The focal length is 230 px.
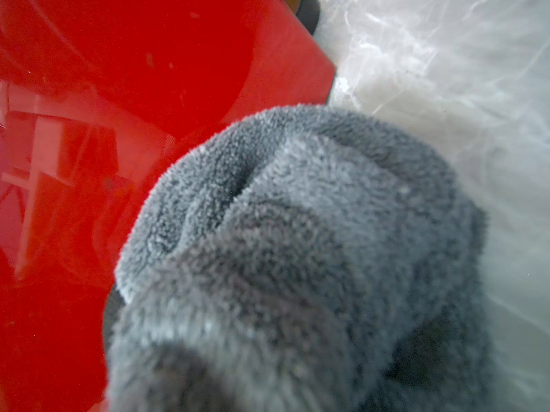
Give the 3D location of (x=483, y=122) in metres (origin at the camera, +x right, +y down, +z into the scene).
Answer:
(0.067, -0.026, 0.084)

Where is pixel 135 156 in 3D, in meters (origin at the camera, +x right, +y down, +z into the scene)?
(-0.045, -0.015, 0.069)

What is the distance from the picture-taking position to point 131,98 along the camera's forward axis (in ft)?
0.209

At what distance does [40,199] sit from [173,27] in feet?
0.206

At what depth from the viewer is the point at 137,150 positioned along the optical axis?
0.069 meters

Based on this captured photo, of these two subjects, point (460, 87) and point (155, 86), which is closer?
point (155, 86)

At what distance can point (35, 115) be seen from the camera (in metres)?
0.056

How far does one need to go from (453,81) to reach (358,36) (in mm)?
55

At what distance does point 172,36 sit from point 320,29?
11.1 centimetres

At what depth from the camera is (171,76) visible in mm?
67

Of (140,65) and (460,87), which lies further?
(460,87)

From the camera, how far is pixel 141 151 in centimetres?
6.9

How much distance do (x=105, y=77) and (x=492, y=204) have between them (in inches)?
4.67

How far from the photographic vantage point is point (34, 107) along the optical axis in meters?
0.056

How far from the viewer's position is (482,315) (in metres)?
0.073

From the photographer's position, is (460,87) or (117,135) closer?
(117,135)

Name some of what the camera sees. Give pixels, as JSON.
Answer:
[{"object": "fluffy grey cloth", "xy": [299, 267]}]

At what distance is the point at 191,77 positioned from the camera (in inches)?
2.77
